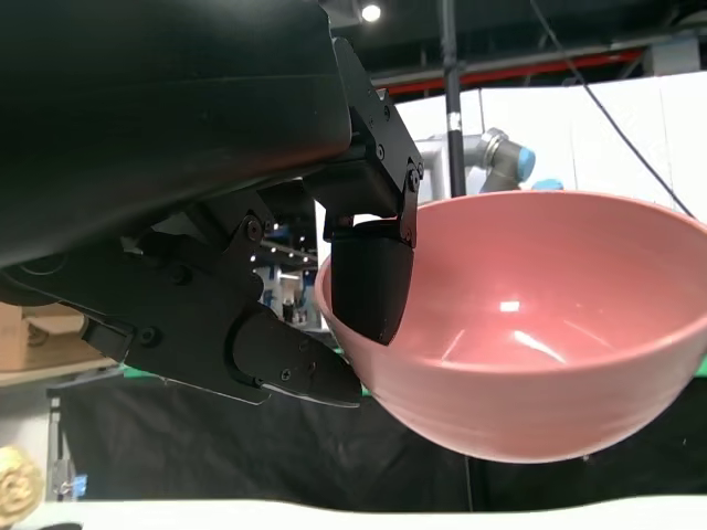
The surface at (430, 46) closer than 7000 mm to the lens? (Y/N) Y
From the camera, how far is the surface at (331, 475) in millimeters? A rough figure will do. Digits only. 681
What's the range from the camera to the surface at (118, 494) in millimeters? A rough figure will do. Digits only. 664
Hey, which is nearer the camera, the surface at (549, 261) or the surface at (224, 346)? surface at (224, 346)
Can you tell how far the surface at (555, 105) is from the camera in millimeters? A rough figure will do. Digits only. 1880
